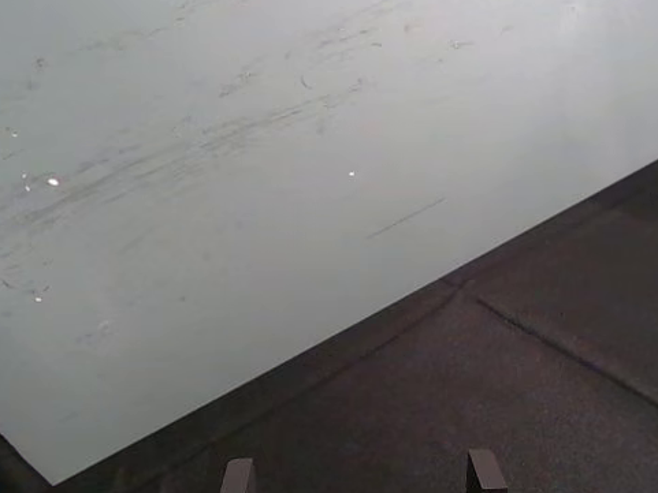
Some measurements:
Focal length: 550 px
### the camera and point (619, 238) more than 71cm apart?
nope

